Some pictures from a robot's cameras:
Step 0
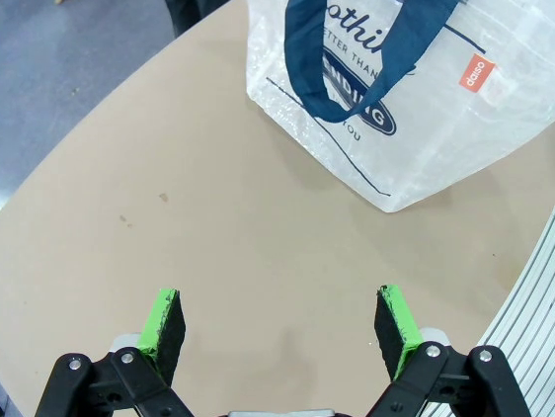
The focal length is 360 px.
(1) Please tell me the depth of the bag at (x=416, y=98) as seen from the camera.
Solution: 10.3 inches.
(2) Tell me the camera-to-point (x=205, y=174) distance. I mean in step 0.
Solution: 16.9 inches.
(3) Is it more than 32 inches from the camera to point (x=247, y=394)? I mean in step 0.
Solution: No.
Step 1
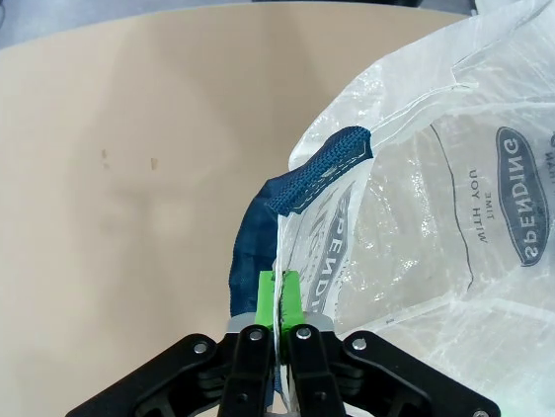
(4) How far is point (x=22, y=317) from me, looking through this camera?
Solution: 13.2 inches.
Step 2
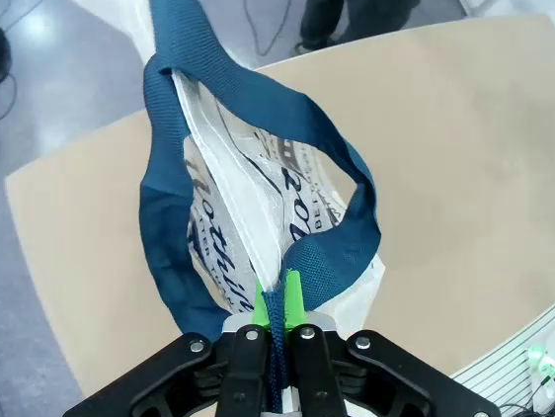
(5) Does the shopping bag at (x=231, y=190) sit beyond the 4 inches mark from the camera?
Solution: Yes.
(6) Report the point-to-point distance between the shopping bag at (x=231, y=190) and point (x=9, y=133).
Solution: 62.9 inches.
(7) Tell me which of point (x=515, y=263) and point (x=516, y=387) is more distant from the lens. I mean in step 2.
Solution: Point (x=516, y=387).
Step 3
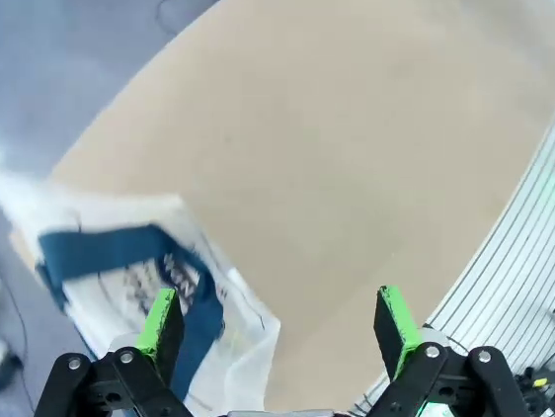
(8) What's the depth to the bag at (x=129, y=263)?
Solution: 12.0 inches.
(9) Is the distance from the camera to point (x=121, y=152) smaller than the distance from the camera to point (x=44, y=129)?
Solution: Yes.
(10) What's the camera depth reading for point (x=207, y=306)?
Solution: 13.6 inches.
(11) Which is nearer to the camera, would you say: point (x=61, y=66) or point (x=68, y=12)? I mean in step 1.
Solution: Point (x=61, y=66).
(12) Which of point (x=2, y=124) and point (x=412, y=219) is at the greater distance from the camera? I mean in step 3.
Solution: Point (x=2, y=124).
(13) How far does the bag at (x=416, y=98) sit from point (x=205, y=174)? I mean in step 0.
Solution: 10.4 inches.
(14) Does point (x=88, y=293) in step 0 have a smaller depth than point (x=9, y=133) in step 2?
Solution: Yes.
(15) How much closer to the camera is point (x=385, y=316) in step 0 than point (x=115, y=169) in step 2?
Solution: 14.7 inches.
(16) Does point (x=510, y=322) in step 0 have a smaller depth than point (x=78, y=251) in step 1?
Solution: No.
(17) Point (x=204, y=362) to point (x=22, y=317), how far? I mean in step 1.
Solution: 14.9 inches.
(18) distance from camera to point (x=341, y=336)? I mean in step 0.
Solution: 14.8 inches.
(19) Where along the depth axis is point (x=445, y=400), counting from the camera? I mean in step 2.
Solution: 3.0 inches.
